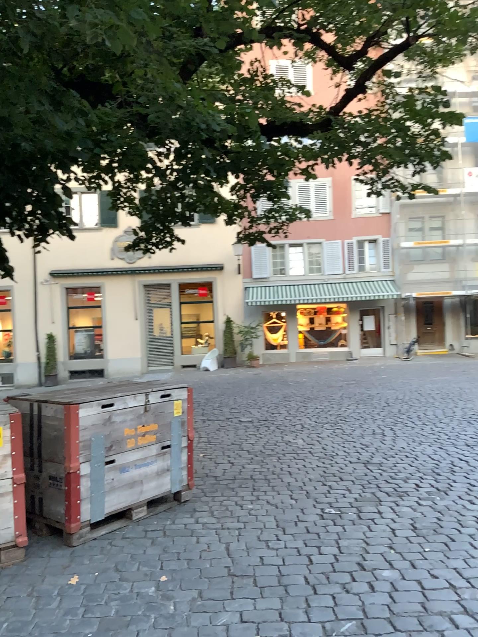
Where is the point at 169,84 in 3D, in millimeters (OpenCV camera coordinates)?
(-583, -1928, 4516)

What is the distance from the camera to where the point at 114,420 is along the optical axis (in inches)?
151

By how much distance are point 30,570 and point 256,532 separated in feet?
4.75

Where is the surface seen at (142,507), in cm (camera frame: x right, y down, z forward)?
(-74, 151, 409)

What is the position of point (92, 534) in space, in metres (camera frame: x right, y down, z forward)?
(-0.99, 1.52, 3.63)

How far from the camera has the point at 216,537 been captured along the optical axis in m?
3.57

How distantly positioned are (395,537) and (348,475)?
1.39 meters

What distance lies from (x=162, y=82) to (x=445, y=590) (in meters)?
4.18

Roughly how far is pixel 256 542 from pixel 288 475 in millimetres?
1496

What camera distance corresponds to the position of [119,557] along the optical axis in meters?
3.30

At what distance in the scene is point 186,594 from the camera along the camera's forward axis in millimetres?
2857

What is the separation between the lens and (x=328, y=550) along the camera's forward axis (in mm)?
3336

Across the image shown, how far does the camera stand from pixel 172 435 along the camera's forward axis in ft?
14.1

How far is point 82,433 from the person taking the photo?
143 inches

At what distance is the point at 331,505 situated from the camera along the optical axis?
4.14m

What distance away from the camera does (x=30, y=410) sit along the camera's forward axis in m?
3.71
